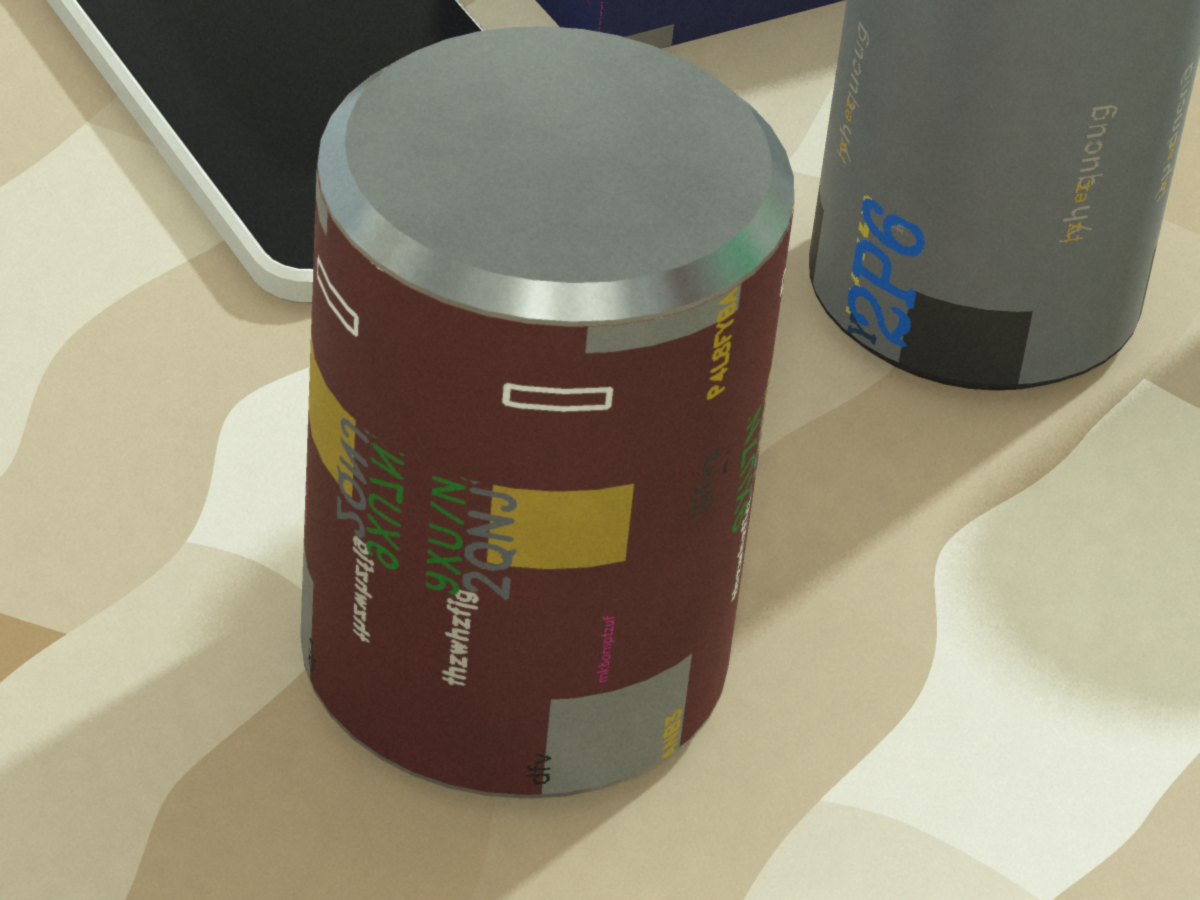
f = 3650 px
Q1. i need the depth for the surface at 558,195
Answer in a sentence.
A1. It's 0.554 m away.

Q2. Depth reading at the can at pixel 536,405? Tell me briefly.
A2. Looks like 0.548 m.

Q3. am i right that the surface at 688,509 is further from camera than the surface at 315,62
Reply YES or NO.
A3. NO

